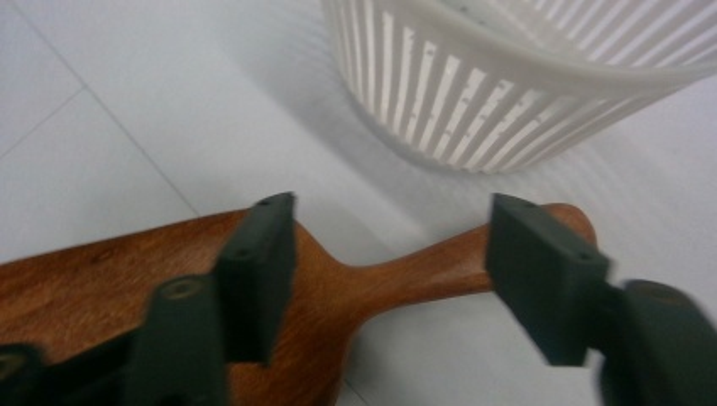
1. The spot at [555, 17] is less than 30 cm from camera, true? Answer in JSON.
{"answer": true}
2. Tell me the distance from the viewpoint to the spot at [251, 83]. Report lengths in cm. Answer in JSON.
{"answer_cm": 18.4}
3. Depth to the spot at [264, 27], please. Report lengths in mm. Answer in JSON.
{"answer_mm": 189}
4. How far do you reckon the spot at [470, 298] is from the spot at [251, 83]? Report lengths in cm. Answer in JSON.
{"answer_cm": 14.6}
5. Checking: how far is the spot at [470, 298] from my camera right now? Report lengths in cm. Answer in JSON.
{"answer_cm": 15.8}
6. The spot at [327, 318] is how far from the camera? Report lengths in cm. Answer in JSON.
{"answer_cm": 12.5}
